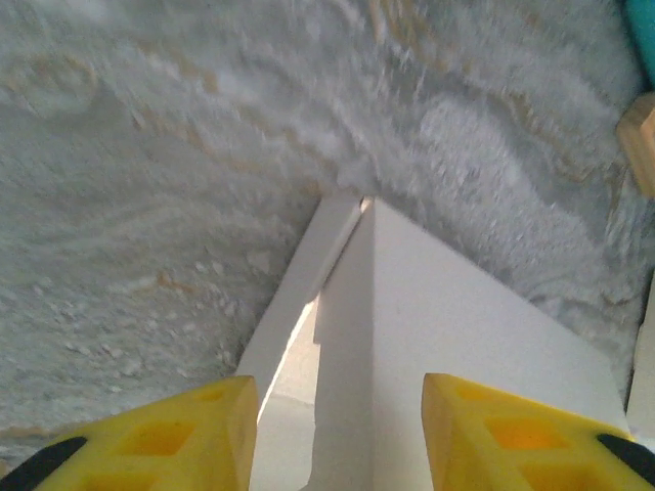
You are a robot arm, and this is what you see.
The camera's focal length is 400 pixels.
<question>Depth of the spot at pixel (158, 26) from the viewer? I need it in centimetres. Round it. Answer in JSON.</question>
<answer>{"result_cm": 12}</answer>
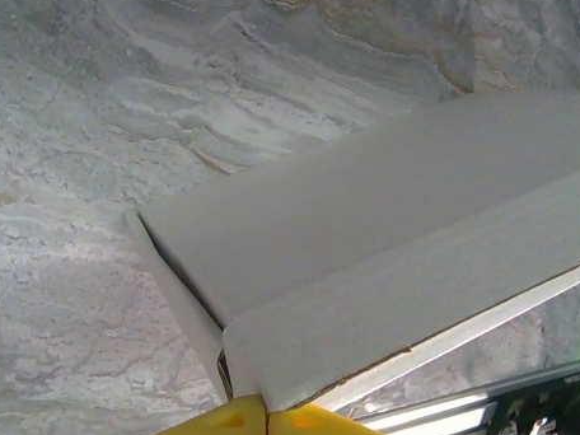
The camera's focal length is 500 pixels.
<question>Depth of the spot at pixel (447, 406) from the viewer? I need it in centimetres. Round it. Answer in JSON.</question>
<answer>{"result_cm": 39}</answer>
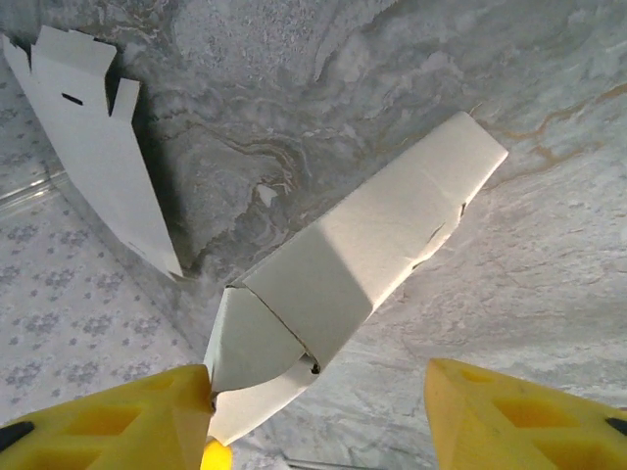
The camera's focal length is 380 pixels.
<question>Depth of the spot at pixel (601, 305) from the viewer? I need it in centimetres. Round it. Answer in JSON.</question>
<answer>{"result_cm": 17}</answer>
